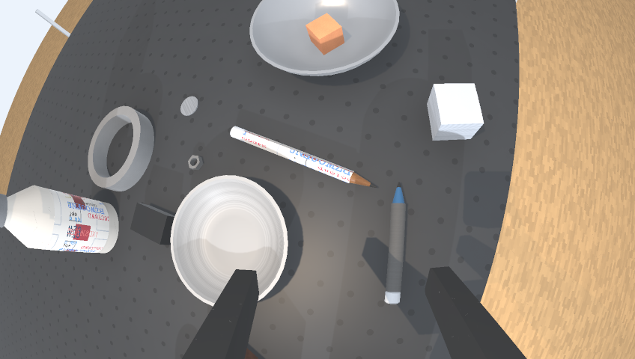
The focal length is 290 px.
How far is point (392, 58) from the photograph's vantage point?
25.6cm

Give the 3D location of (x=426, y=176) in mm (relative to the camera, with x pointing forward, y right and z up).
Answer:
(227, 89, 3)

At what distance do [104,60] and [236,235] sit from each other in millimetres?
380

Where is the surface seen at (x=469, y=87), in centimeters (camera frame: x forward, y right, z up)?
(20.0, 12.0, 7.3)

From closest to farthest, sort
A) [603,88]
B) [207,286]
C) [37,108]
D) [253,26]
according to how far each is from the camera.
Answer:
[207,286] < [253,26] < [37,108] < [603,88]

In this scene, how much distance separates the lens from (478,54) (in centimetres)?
24.1

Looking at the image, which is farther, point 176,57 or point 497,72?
point 176,57

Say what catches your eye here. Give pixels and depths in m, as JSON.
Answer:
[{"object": "block", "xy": [454, 111], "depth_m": 0.198}, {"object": "bowl", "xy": [228, 236], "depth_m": 0.243}, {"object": "nut", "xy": [192, 161], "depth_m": 0.268}, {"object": "marker", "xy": [395, 248], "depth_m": 0.208}, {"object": "pencil", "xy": [299, 157], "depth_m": 0.240}, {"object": "cube", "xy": [325, 34], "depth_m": 0.242}]

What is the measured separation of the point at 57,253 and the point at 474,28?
0.607 m

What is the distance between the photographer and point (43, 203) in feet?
0.591

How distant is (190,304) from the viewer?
0.240 meters

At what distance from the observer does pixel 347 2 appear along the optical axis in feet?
0.882

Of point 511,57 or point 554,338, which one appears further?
point 554,338

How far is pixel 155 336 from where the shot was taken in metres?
0.239

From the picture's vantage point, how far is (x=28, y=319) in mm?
287

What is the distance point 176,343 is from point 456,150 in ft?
1.047

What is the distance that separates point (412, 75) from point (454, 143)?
75 mm

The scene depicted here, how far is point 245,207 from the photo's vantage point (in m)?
0.245
